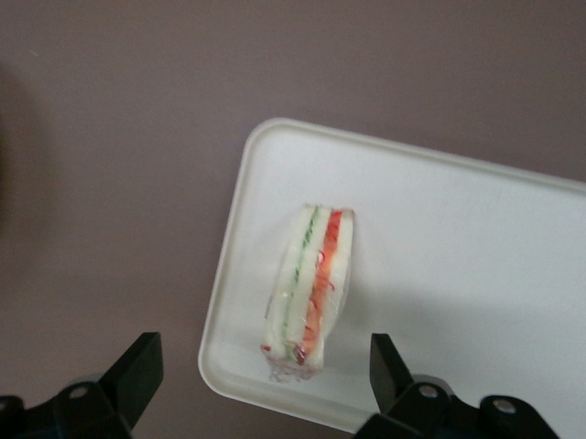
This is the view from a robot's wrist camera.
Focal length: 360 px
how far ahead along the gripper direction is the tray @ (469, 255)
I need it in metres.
Approx. 0.151 m
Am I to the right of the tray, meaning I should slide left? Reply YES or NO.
NO
